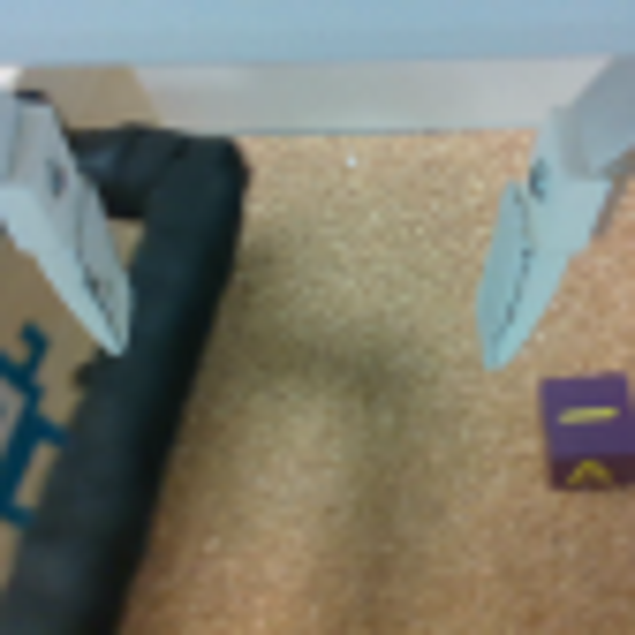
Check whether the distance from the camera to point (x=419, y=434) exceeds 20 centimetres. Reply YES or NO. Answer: YES
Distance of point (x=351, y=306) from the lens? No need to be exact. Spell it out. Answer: forty-one centimetres
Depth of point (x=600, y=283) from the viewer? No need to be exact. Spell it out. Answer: thirty-eight centimetres
